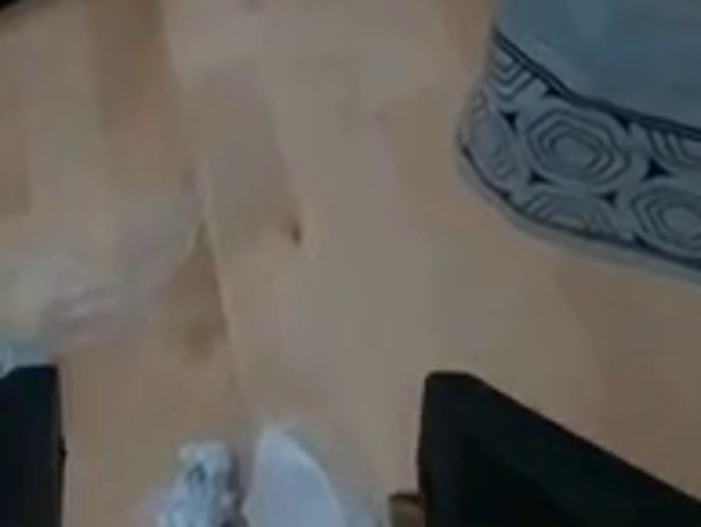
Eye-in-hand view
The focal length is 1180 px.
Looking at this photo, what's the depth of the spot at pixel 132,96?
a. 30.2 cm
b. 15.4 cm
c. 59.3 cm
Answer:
c. 59.3 cm
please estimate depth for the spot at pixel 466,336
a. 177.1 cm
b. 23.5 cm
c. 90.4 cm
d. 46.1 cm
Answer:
d. 46.1 cm
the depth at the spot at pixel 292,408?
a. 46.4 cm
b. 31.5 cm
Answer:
a. 46.4 cm
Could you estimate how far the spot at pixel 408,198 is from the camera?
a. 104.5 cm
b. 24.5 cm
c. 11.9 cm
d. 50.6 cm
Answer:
d. 50.6 cm
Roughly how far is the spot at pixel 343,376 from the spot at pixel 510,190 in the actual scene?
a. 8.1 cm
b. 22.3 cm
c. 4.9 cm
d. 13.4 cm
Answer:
b. 22.3 cm
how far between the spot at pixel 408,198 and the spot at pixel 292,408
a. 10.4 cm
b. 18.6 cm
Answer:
a. 10.4 cm
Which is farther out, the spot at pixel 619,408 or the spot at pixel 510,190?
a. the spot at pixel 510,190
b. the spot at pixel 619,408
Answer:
b. the spot at pixel 619,408
